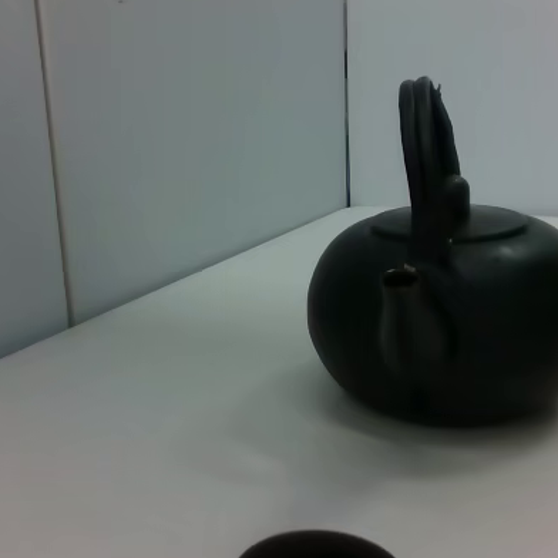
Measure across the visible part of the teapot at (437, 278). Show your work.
Physical span: about 11.6 cm
Edges: (328, 372), (516, 211)
Span in the image = sqrt((516 - 328)^2 + (372 - 211)^2) = 248 px
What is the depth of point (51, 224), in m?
0.563
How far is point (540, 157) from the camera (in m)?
0.777
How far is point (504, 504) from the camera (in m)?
0.336
